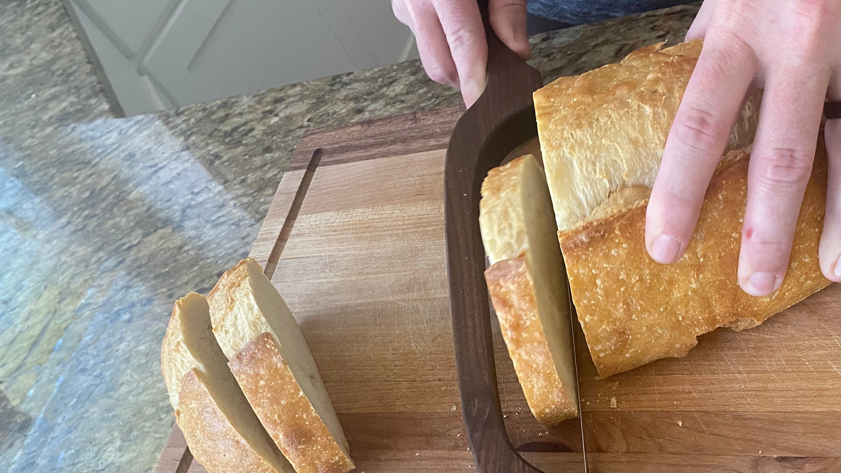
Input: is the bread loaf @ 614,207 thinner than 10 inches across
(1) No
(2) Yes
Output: (2) Yes
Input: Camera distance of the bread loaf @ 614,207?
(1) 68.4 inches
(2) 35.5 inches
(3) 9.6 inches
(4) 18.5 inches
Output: (4) 18.5 inches
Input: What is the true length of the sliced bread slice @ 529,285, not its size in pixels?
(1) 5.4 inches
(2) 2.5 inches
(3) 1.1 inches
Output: (1) 5.4 inches
